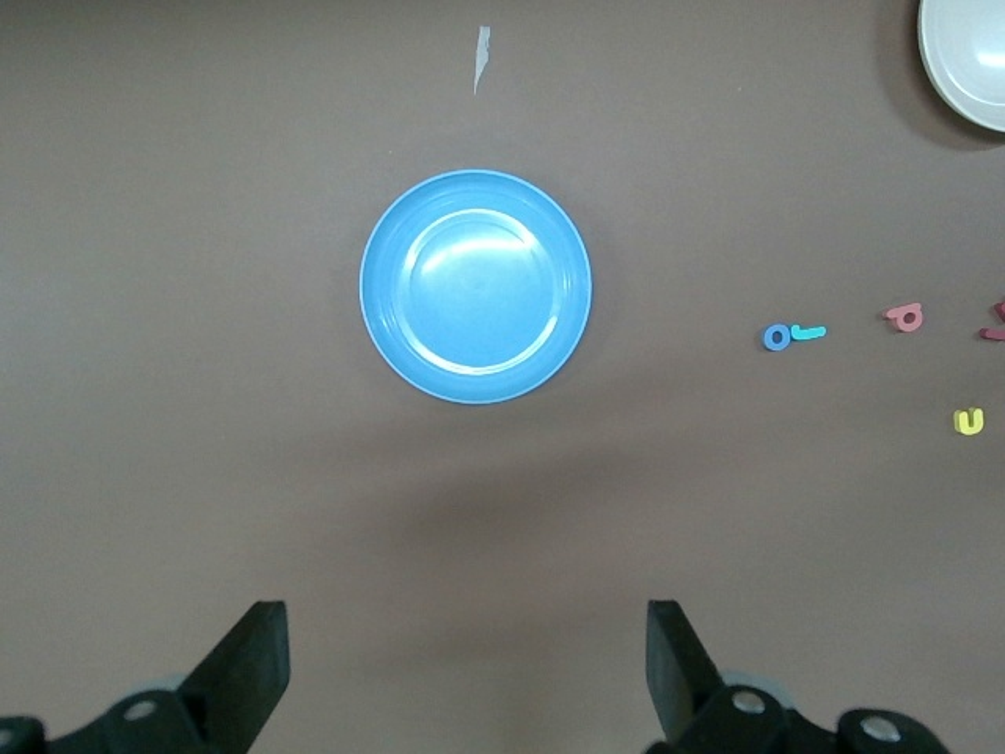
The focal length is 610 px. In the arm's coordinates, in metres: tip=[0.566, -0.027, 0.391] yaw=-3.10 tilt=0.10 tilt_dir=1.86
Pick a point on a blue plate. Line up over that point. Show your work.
Blue plate: at (476, 286)
Going straight down, the gripper lands at: (485, 374)
Gap right in the picture ~ -0.006 m
Gap up in the picture ~ 0.077 m
Picture right, in the arm's axes = (cos(yaw), sin(yaw)) = (cos(-3.10), sin(-3.10)) = (-0.999, -0.042)
Picture up, in the arm's axes = (-sin(yaw), cos(yaw)) = (0.042, -0.999)
Move = gap right * picture right + gap up * picture up = -0.006 * (-0.999, -0.042) + 0.077 * (0.042, -0.999) = (0.009, -0.077) m
Goal = tip + move = (0.566, -0.027) + (0.009, -0.077) = (0.575, -0.104) m
Length of the move = sqrt(0.009**2 + (-0.077)**2) = 0.078 m
Already lined up (within 0.02 m)? 0.078 >= 0.02, so no
